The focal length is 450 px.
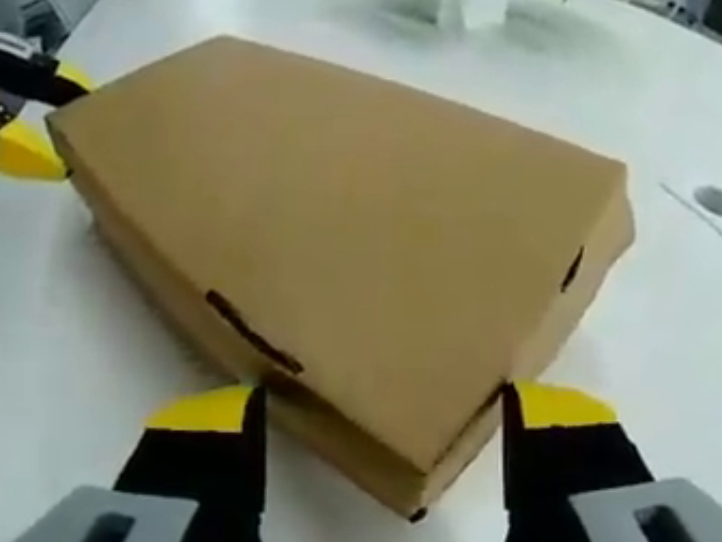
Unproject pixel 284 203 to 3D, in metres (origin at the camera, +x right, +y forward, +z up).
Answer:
(-0.026, 0.153, 0.023)

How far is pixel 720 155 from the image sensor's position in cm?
32.8

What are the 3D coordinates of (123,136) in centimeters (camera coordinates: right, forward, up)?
(-11.9, 19.6, 6.2)

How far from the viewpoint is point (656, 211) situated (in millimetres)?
281

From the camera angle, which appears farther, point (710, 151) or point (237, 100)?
point (710, 151)

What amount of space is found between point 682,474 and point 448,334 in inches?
6.12

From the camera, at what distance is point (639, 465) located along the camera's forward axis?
0.226 feet

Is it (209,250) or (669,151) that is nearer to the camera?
(209,250)

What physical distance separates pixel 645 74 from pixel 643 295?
15.97 inches

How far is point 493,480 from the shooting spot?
0.564 feet

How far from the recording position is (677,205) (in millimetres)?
283

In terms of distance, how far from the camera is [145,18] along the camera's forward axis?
74.7 centimetres

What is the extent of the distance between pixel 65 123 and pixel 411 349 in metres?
0.233

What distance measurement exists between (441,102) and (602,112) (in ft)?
0.962

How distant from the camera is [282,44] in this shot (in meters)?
0.540

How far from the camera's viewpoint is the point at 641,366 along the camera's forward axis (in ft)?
0.657

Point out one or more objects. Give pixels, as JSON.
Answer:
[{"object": "cable port", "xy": [718, 198]}]

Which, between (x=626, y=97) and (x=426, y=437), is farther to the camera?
(x=626, y=97)
